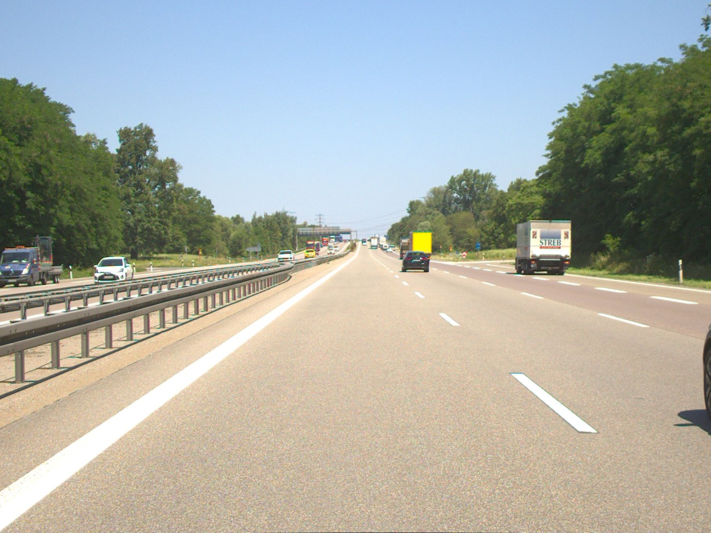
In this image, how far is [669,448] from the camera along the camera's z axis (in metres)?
11.8

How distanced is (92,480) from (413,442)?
118 inches

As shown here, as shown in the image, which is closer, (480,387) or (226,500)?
(226,500)

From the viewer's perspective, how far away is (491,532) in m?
8.24

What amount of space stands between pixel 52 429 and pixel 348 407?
3.12 metres

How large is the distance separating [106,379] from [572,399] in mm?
5485

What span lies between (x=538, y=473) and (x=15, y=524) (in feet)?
12.1

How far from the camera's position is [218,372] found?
1861 centimetres

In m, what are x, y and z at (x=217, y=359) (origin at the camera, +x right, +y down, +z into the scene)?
(-1.85, 1.24, 20.52)

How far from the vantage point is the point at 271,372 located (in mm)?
18652

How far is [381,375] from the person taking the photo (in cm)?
1813

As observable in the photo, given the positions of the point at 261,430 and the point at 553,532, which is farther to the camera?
the point at 261,430

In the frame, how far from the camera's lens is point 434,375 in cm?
1822

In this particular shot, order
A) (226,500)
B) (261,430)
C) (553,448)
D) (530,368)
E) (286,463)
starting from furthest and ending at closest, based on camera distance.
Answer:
(530,368) > (261,430) > (553,448) > (286,463) > (226,500)

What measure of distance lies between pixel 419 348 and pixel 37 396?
846cm

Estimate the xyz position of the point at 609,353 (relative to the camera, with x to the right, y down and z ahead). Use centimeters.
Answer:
(374, 128, 2233)

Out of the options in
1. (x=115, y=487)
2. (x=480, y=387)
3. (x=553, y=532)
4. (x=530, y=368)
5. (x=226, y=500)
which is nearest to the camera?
(x=553, y=532)

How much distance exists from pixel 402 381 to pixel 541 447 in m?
5.74

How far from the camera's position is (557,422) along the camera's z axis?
44.4ft

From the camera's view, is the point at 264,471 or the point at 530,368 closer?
the point at 264,471

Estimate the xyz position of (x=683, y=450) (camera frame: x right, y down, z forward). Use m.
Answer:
(2.50, 1.39, 11.59)

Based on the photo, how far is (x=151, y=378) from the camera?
58.1ft

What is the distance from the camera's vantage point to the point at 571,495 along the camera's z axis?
9.55 m
